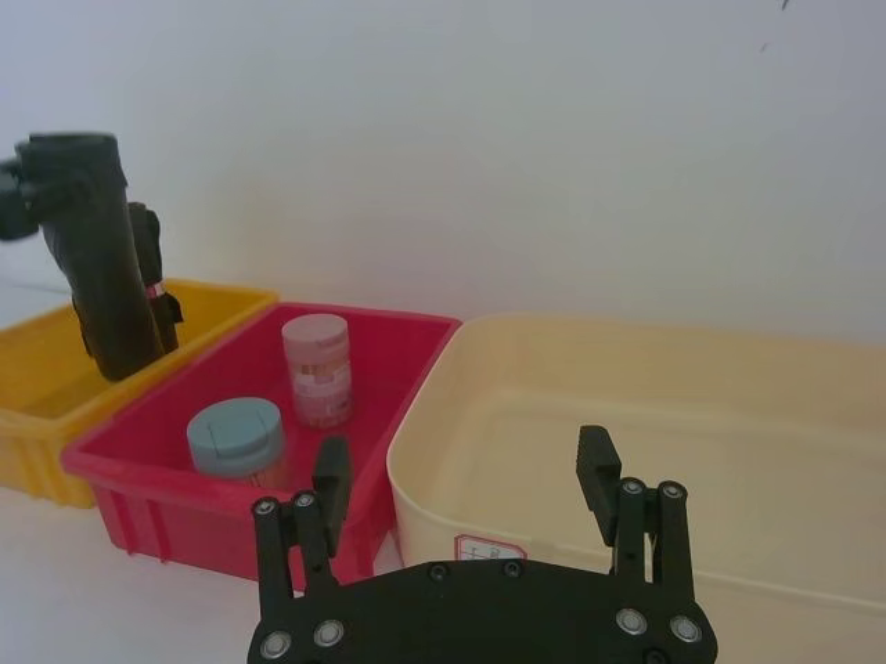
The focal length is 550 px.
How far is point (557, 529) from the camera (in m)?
0.343
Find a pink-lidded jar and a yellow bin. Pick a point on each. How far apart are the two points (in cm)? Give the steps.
Pink-lidded jar: at (314, 338), depth ≈ 39.9 cm
Yellow bin: at (57, 394), depth ≈ 47.5 cm
Difference across the image ≈ 25.1 cm
Depth difference = 47.5 − 39.9 = 7.6 cm
Total distance = √(difference across the image² + depth difference²) = √(25.1² + 7.6²) = 26.2 cm
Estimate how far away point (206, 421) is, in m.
0.295
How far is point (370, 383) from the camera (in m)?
0.487
